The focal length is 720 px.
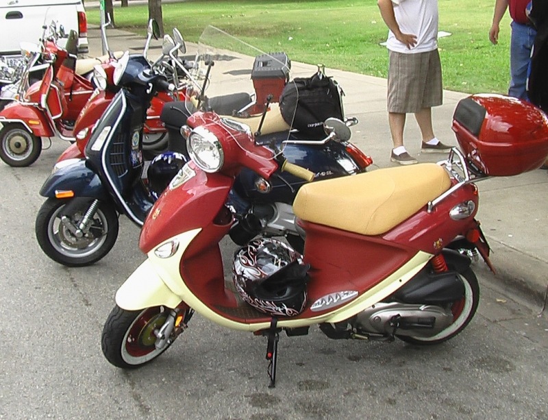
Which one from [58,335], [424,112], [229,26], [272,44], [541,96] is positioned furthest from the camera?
[229,26]

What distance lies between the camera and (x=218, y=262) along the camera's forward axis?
129 inches

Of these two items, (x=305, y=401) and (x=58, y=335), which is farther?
(x=58, y=335)

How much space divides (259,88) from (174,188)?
816mm

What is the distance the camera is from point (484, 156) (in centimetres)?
320

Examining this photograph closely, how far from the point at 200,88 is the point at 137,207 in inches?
54.1

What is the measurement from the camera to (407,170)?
3344 millimetres

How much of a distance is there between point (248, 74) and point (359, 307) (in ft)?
4.44

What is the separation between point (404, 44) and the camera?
20.0 ft

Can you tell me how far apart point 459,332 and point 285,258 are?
1018 millimetres

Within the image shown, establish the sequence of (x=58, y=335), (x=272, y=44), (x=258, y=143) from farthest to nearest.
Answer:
(x=272, y=44), (x=58, y=335), (x=258, y=143)

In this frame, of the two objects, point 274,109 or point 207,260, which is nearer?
point 207,260

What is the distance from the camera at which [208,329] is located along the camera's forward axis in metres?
3.82

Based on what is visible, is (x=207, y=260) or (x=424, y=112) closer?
(x=207, y=260)

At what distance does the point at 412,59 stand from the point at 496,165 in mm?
3141

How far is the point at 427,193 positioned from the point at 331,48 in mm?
11962

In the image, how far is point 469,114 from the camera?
10.9 ft

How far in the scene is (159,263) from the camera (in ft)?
10.1

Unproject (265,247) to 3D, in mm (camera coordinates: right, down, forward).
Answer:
(-40, 174, 3312)

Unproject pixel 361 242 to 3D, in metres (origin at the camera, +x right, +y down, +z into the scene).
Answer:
(0.39, 0.15, 3.24)

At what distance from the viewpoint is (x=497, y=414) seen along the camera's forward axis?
304 centimetres

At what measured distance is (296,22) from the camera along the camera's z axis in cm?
2070

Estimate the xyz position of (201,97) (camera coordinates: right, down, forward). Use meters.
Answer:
(-0.35, -0.55, 3.50)
